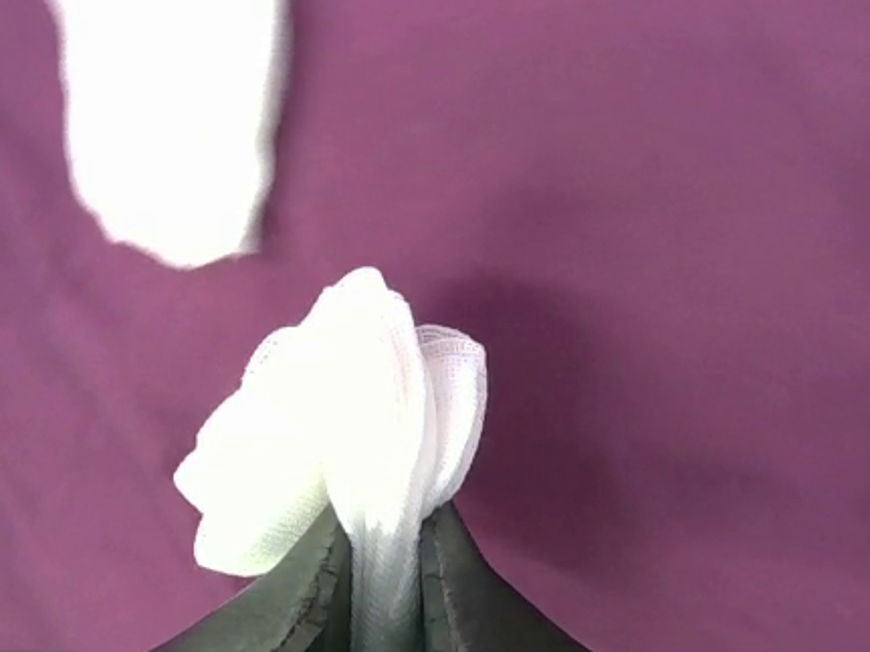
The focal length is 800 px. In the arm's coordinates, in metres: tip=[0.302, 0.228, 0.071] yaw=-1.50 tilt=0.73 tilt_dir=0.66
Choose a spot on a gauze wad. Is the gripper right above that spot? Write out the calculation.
Gauze wad: at (346, 428)
Spot straight below the gripper: (478, 449)
Offset right in the picture ≈ 0.001 m
Offset up in the picture ≈ 0.022 m
Picture right, in the arm's axes = (cos(yaw), sin(yaw)) = (cos(-1.50), sin(-1.50)) = (0.071, -0.997)
Picture up, in the arm's axes = (-sin(yaw), cos(yaw)) = (0.997, 0.071)
Move = offset right × picture right + offset up × picture up = 0.001 × (0.071, -0.997) + 0.022 × (0.997, 0.071) = (0.022, 0.001) m
New position = tip + move = (0.302, 0.228) + (0.022, 0.001) = (0.324, 0.229) m
Distance to move = √(0.022² + 0.001²) = 0.022 m
Lined up (within 0.02 m)? 0.022 ≥ 0.02, so no
